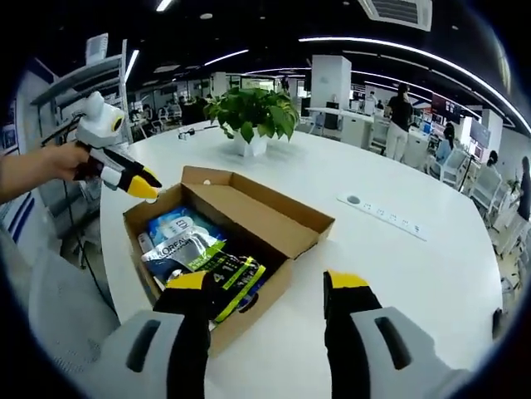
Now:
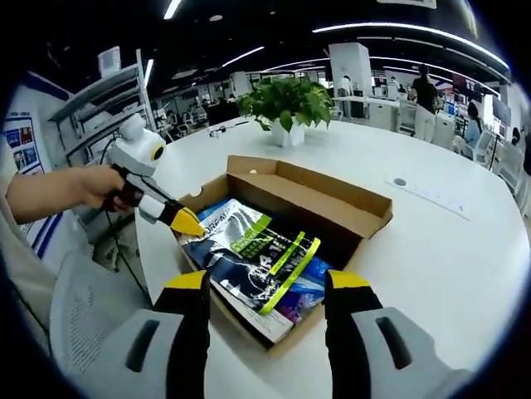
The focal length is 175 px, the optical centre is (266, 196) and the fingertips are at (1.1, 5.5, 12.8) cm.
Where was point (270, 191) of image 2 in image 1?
[214, 205]
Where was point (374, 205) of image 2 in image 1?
[316, 223]
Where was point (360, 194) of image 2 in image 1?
[305, 212]
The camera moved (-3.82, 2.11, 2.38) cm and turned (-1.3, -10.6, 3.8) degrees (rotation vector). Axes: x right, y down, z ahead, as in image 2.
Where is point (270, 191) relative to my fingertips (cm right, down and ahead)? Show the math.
In image 1: (214, 205)
Lens distortion: small
Without the rotation = (214, 205) rotated by (1.3, 10.6, -3.8) degrees = (248, 203)
Disparity in x = 248 - 270 = -22 px
Pixels from centre = 248 - 266 = -18 px
Depth = (focal length * move right - pixels from centre * move ahead) / disparity = (175 * (-3.82) - (-18) * 2.38) / (-22) = (-668.5 - (-42.84)) / (-22) = -625.66 / (-22) = 28.4 cm
Right of the camera = (x - centre x) * depth / focal length = (270 - 266) * 28.4 / 175 = 0.6 cm
Down from the camera = (y - centre y) * depth / focal length = (191 - 196) * 28.4 / 175 = -0.8 cm
Offset = (right, down, depth) - fingertips = (0.6, -0.8, 28.4) - (1.1, 5.5, 12.8) = (-0.5, -6.3, 15.6) cm
Would closing now pinch that exact spot? no
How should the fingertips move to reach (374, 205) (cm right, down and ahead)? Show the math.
In image 1: (316, 223)
Lens distortion: too large to triangulate
Depth by eye ~ 28.5 cm
Right of the camera ~ 20.4 cm
Down from the camera ~ 1.7 cm
Offset = (right, down, depth) - fingertips = (20.4, 1.7, 28.5) - (1.1, 5.5, 12.8) = (19.3, -3.8, 15.7) cm
Would closing now pinch that exact spot? no
